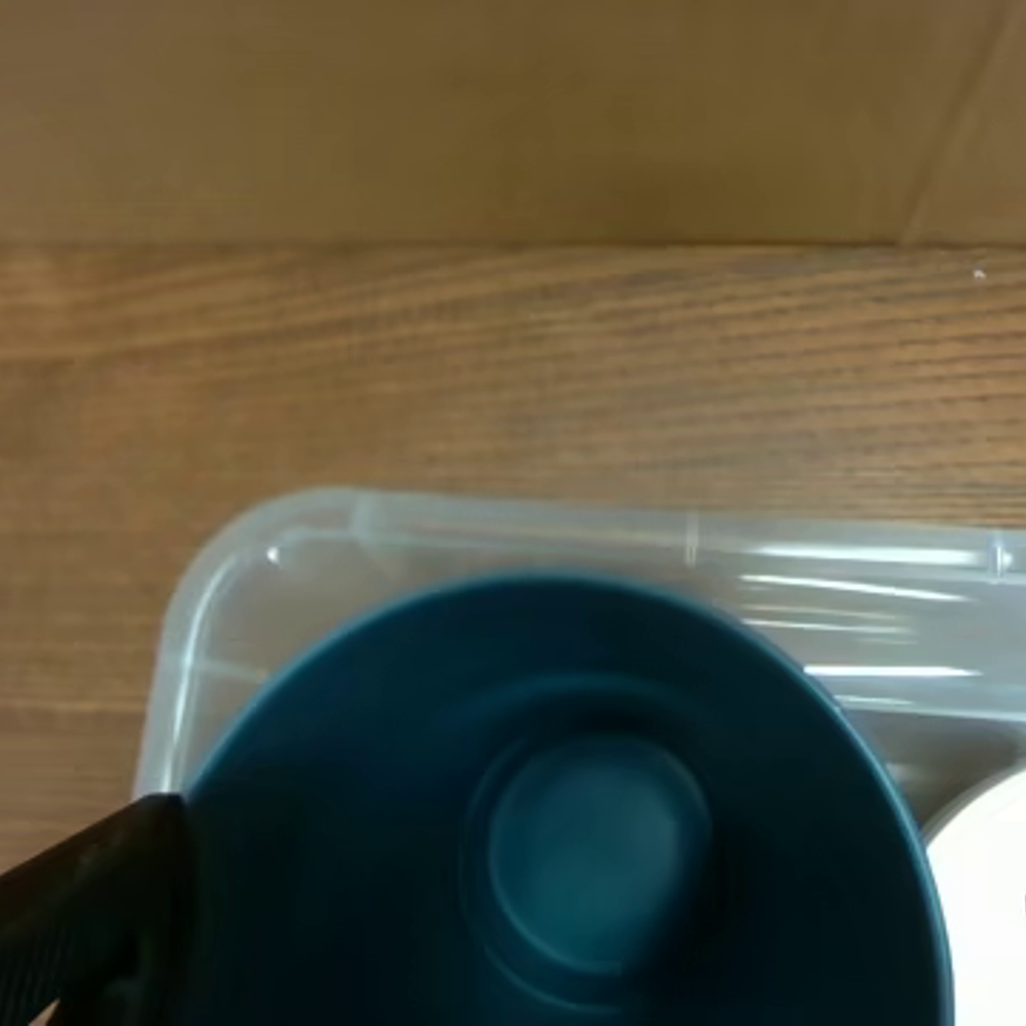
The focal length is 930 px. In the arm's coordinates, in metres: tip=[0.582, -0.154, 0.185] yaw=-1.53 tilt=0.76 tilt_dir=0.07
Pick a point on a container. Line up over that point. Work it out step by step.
Container: pixel (1010, 645)
Spot straight below the gripper: (636, 818)
Offset right in the picture ≈ 0.071 m
Offset up in the picture ≈ 0.032 m
Picture right, in the arm's axes = (cos(yaw), sin(yaw)) = (cos(-1.53), sin(-1.53)) = (0.041, -0.999)
Picture up, in the arm's axes = (-sin(yaw), cos(yaw)) = (0.999, 0.041)
Move = offset right × picture right + offset up × picture up = 0.071 × (0.041, -0.999) + 0.032 × (0.999, 0.041) = (0.035, -0.070) m
Goal = tip + move = (0.582, -0.154) + (0.035, -0.070) = (0.617, -0.224) m
Length of the move = √(0.035² + (-0.070)²) = 0.078 m
Already lined up (within 0.02 m)? 0.078 ≥ 0.02, so no
